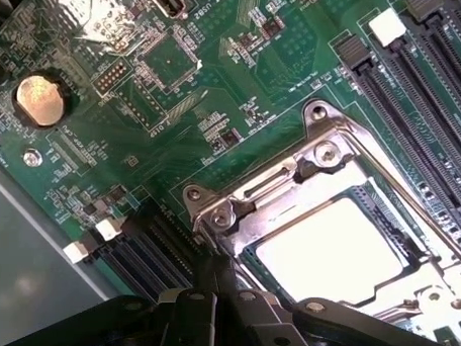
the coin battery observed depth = 151 millimetres
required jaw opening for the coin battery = 21 millimetres
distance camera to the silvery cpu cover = 147 millimetres
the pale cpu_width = 42 millimetres
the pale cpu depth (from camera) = 146 millimetres
